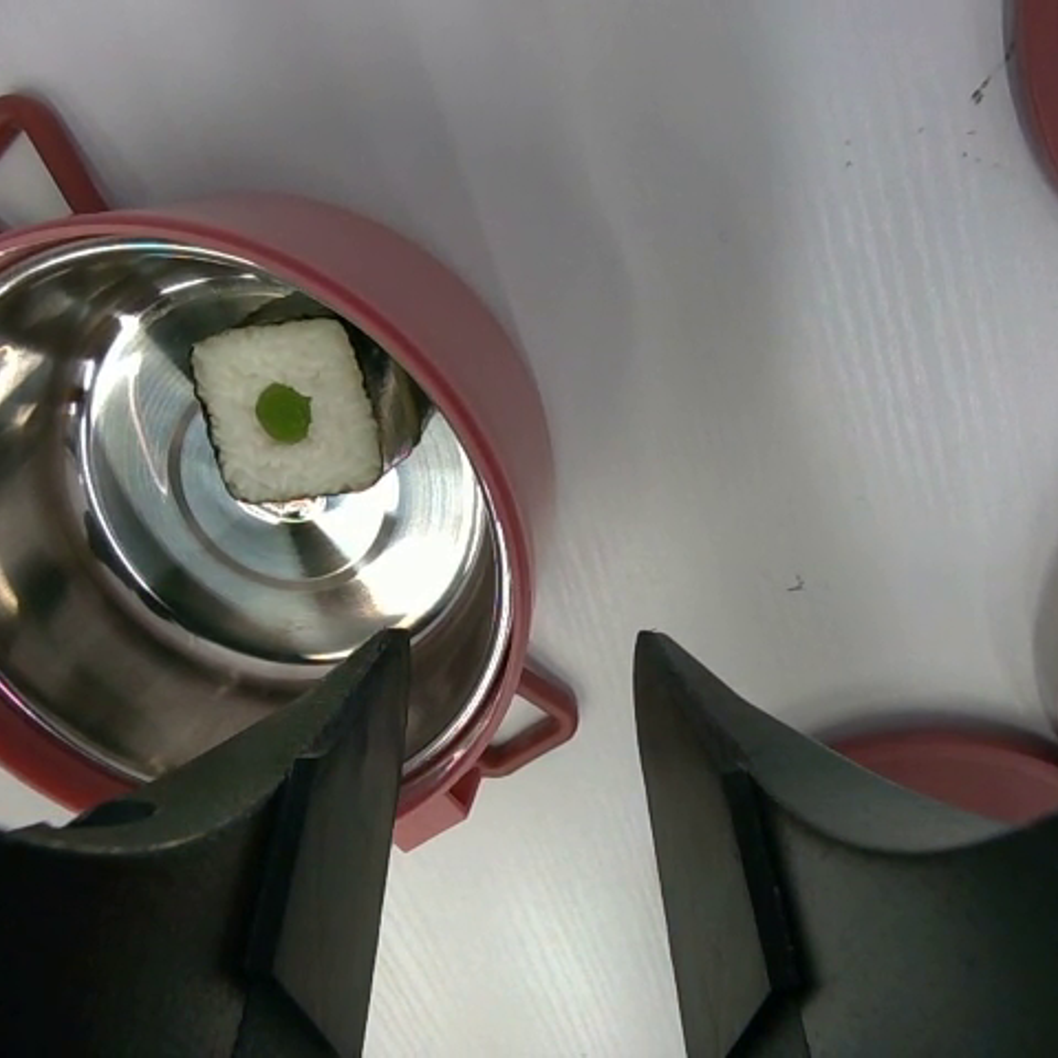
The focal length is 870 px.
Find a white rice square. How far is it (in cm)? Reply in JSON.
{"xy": [307, 353], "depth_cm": 19.2}
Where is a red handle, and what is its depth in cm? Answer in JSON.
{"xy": [14, 115], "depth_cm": 19.9}
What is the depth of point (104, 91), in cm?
19.9
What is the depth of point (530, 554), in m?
0.170
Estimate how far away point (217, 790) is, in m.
0.080
